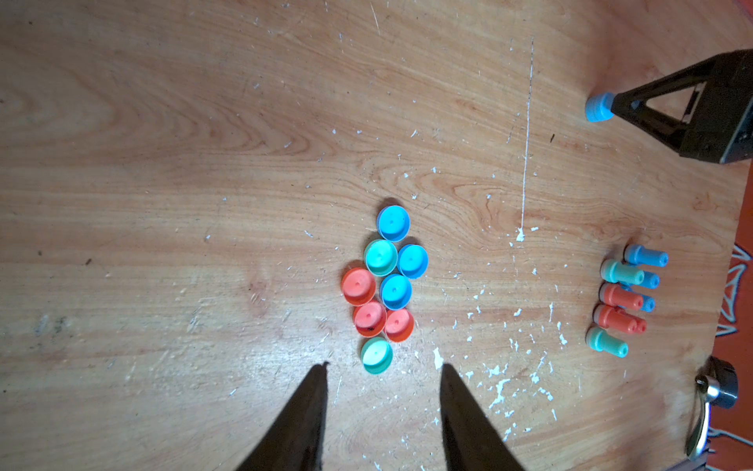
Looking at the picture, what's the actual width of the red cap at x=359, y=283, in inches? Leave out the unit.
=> 1.0
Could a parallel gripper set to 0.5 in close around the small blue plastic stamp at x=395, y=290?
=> No
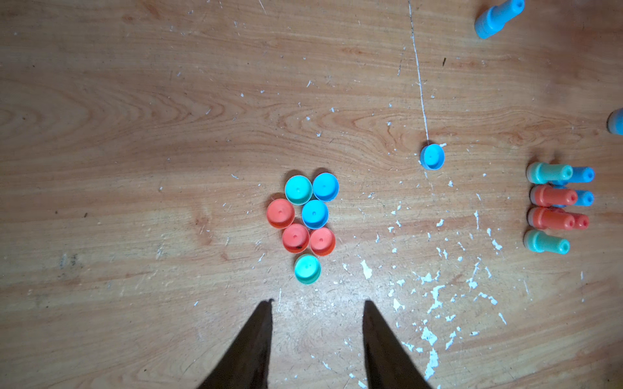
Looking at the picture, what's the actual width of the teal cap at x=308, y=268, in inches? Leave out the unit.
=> 1.0
